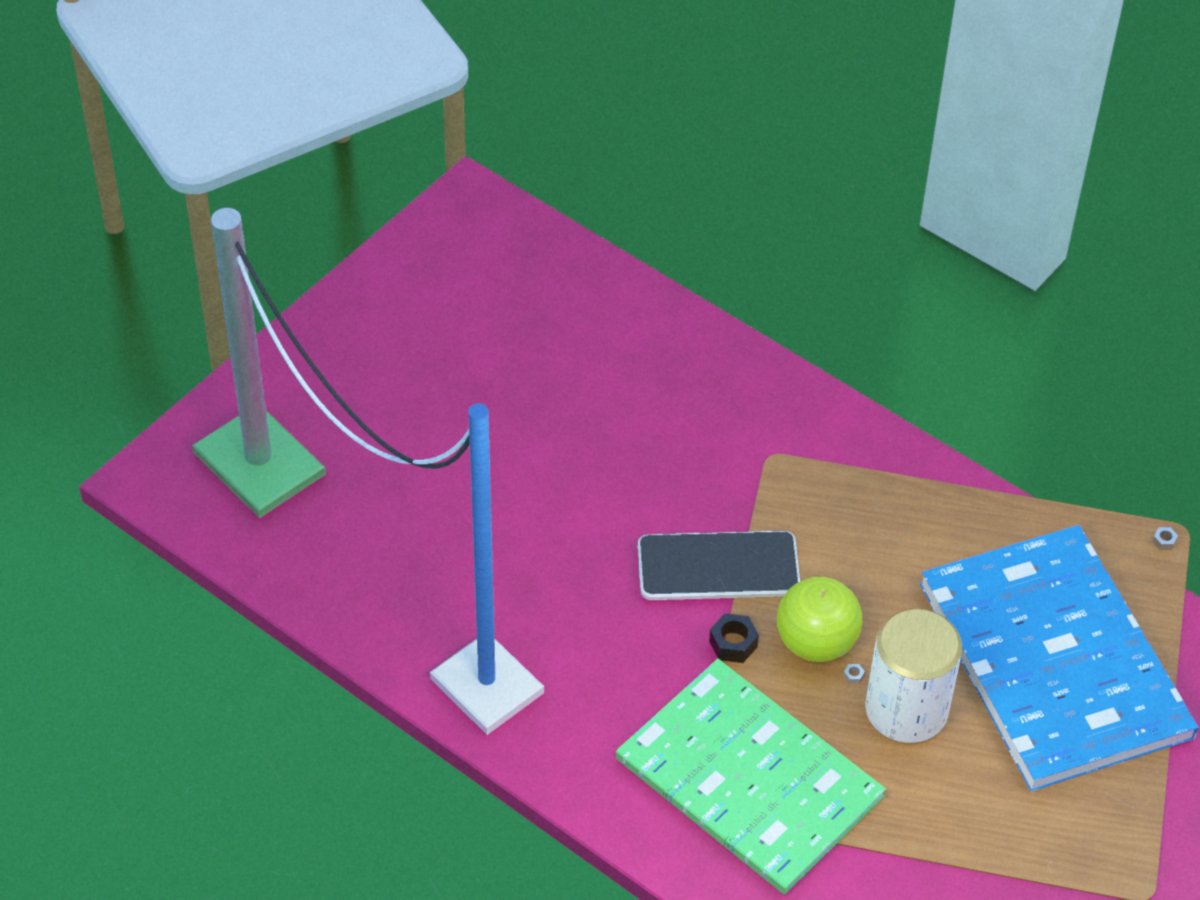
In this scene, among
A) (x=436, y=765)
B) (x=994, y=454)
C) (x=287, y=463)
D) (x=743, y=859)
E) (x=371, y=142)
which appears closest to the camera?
(x=743, y=859)

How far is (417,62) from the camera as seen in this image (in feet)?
11.88

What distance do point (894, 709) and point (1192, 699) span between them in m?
0.29

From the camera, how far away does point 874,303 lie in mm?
3982

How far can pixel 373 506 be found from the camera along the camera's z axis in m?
2.56

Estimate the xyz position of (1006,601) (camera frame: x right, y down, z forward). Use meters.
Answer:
(0.371, 0.138, 2.477)

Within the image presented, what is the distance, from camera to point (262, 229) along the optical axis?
405.4 centimetres

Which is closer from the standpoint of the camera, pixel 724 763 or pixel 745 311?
pixel 724 763

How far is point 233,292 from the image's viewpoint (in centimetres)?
237.5

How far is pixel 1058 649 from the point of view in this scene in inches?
96.28

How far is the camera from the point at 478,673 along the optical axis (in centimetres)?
241.4

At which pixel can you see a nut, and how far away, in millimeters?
[736,627], 2466 millimeters

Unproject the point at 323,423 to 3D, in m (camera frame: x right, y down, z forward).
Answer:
(-0.267, -0.026, 2.621)

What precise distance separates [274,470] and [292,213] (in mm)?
1563

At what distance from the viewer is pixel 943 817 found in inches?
92.86

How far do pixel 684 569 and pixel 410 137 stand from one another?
1809mm

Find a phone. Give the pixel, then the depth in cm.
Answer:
(717,565), 251.1 cm

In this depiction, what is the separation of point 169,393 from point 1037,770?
182.6cm

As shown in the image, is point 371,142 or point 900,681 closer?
point 900,681
